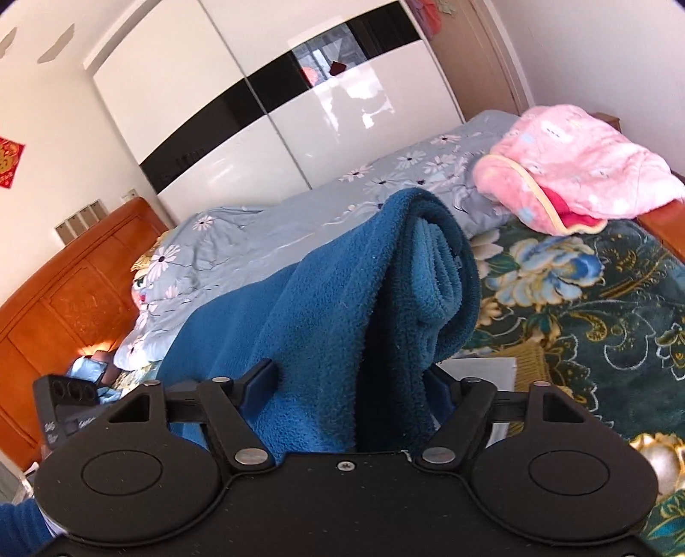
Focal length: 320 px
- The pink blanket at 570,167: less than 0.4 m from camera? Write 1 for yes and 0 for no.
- 0
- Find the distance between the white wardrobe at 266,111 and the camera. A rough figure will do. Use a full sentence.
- The white wardrobe at 266,111 lies at roughly 1.7 m from the camera.
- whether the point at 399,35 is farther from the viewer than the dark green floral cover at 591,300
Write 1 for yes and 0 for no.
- 1
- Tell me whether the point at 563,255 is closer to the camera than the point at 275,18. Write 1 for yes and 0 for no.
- 1
